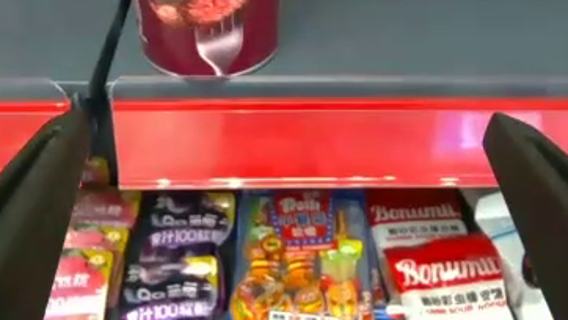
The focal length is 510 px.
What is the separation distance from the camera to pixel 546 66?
246 mm

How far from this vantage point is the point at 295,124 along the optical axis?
0.229 metres

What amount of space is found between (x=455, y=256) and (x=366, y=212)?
11.7 centimetres

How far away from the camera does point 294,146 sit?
234mm

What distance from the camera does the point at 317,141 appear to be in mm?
234

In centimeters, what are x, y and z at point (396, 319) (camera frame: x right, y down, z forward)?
(12.8, 18.4, 60.5)

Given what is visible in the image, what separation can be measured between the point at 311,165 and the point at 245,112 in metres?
0.040

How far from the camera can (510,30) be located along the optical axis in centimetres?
26.6

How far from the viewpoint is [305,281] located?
59.9cm

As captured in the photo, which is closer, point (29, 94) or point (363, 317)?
point (29, 94)

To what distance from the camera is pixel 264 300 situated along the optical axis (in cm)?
58.4

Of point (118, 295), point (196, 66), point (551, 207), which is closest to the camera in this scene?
point (551, 207)

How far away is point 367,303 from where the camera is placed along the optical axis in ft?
1.938

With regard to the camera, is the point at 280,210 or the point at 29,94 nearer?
the point at 29,94

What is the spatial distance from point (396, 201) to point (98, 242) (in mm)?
373

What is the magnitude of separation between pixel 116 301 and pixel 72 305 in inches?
1.87

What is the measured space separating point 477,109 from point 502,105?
0.036 feet

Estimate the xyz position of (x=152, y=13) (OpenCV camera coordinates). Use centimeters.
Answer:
(-5.4, -6.0, 20.6)

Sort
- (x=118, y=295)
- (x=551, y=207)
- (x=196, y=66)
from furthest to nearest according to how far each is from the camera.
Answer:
(x=118, y=295)
(x=196, y=66)
(x=551, y=207)

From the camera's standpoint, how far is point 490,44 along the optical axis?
0.257m

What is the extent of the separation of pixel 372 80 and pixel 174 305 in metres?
0.426

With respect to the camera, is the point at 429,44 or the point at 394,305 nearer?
the point at 429,44

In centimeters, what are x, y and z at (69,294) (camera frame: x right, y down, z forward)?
(-24.2, 15.1, 56.2)
